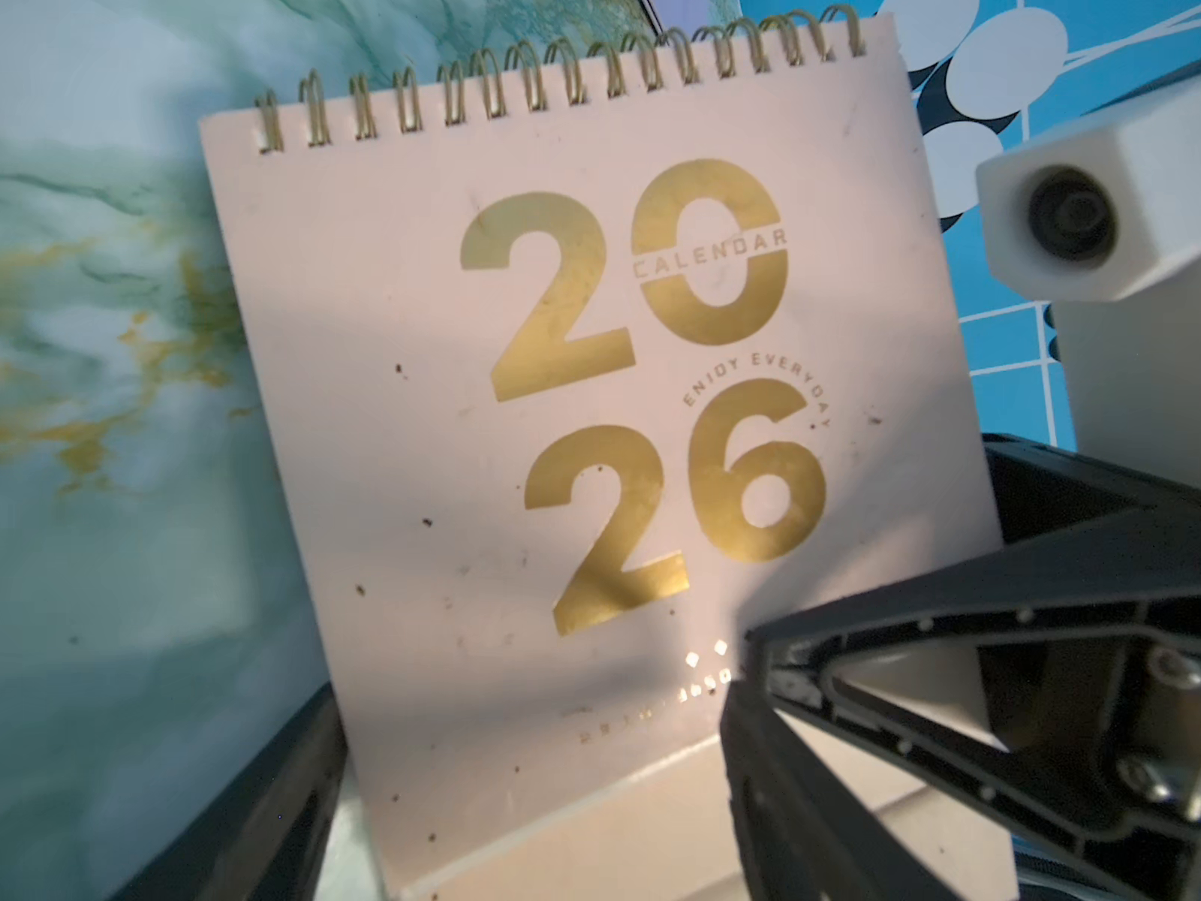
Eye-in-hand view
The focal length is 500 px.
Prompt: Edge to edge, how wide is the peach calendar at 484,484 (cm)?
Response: around 14.6 cm

